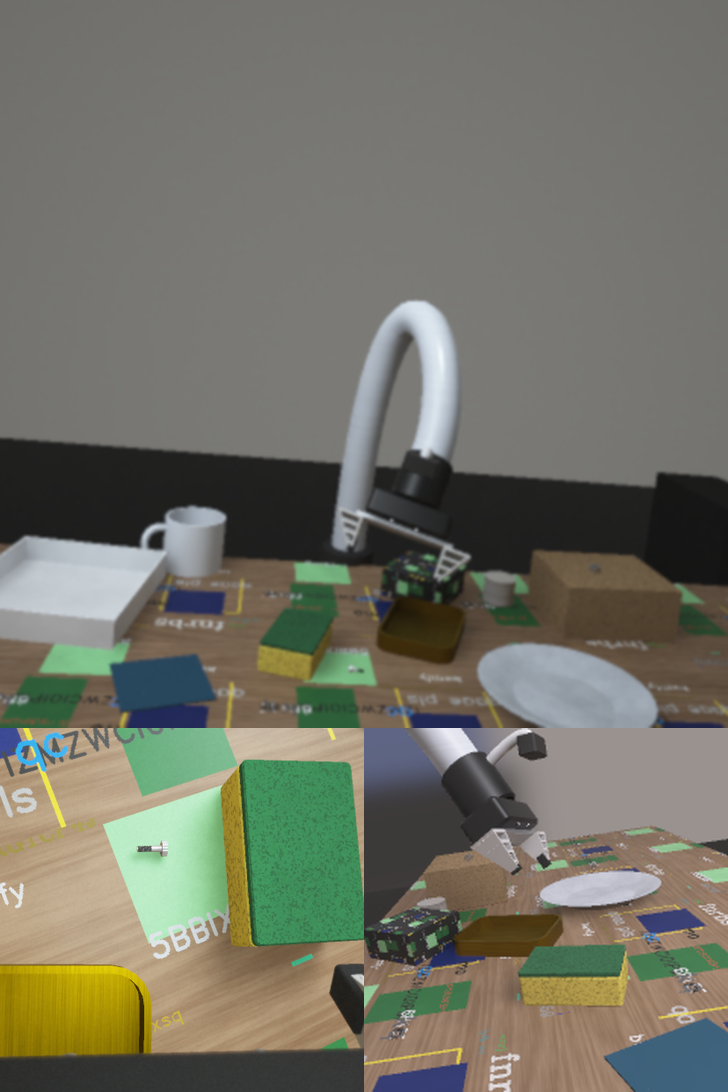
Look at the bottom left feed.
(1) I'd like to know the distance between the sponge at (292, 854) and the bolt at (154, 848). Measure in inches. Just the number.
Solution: 3.1
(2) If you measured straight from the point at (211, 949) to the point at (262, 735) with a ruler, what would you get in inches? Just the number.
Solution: 5.8
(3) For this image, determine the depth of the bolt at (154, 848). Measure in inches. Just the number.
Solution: 9.5
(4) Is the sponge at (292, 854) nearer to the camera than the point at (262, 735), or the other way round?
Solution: sponge at (292, 854)
